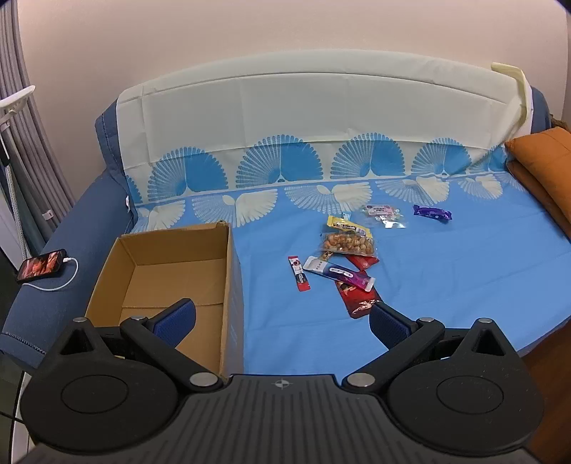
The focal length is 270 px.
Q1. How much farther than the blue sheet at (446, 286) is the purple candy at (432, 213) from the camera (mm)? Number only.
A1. 163

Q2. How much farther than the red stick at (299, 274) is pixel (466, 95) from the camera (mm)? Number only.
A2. 103

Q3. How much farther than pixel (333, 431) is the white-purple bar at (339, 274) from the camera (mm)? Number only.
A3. 527

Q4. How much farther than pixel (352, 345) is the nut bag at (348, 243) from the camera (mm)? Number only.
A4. 165

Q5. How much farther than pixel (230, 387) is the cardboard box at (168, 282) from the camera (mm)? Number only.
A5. 515

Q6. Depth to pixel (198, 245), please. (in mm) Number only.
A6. 583

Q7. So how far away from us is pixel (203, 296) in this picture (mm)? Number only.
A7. 538

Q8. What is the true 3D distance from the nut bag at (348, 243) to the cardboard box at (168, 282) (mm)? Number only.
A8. 430

